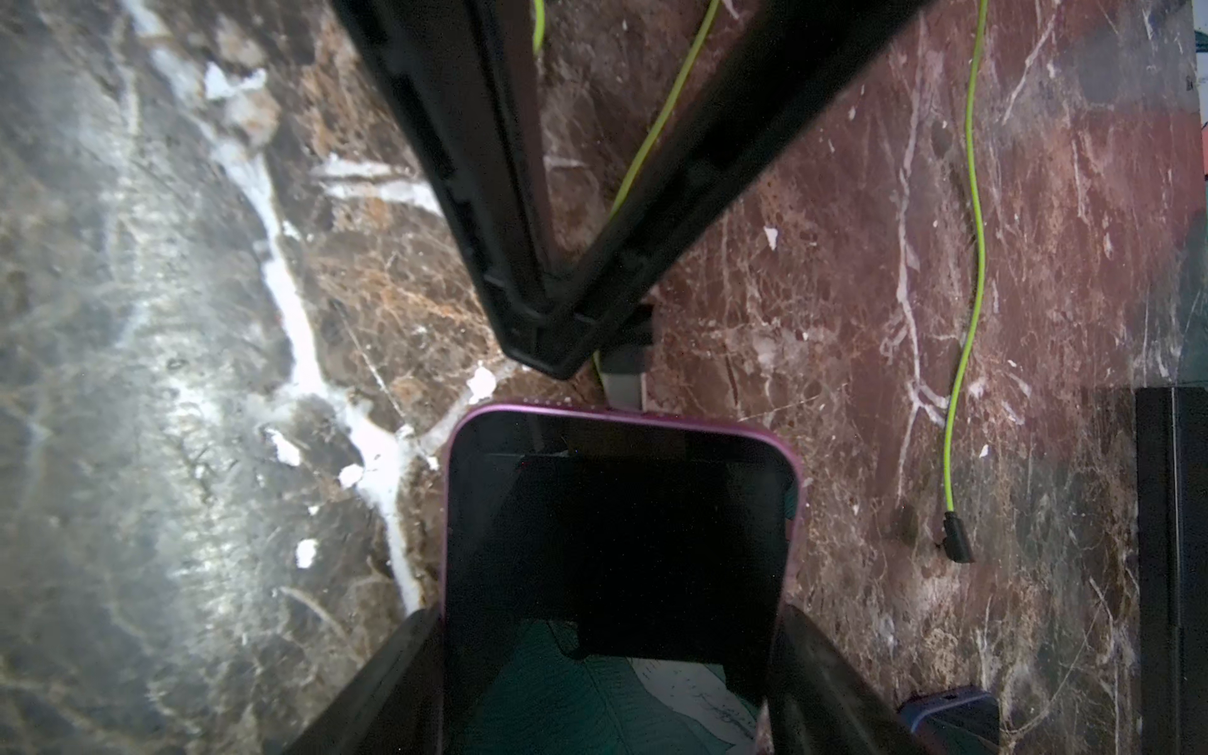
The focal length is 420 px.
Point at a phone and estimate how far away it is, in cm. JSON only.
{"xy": [618, 543], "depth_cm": 8.6}
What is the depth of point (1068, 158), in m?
0.248
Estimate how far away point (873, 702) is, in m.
0.063
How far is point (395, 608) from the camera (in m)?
0.112
